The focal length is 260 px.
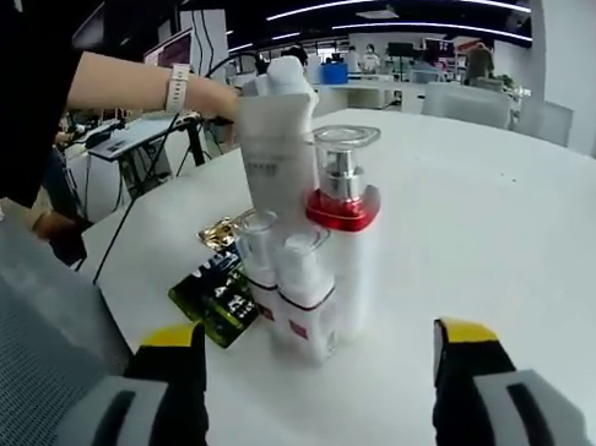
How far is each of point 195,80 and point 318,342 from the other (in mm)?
288

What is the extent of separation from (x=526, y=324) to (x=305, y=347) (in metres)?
0.210

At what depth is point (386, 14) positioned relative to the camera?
374.0 cm

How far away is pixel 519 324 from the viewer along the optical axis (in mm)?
163

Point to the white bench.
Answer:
(543, 271)

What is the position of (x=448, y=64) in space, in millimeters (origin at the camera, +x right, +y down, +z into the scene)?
(2388, -2571, 3082)

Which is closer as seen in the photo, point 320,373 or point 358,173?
point 358,173

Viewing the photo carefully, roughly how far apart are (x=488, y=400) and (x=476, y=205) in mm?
375

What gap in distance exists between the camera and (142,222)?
0.415 meters

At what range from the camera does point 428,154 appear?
1.721 ft

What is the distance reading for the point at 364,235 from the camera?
0.136m

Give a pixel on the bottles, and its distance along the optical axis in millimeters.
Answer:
(298, 246), 129 millimeters

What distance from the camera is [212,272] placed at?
0.285 metres

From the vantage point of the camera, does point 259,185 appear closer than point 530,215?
Yes

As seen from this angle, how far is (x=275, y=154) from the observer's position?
5.94 inches

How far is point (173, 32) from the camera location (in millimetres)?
553

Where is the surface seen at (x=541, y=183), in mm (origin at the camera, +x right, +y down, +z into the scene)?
(519, -78, 365)

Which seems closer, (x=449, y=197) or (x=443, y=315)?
(x=443, y=315)

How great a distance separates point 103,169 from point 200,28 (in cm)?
321.4

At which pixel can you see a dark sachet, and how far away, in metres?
[215,298], 0.252 metres
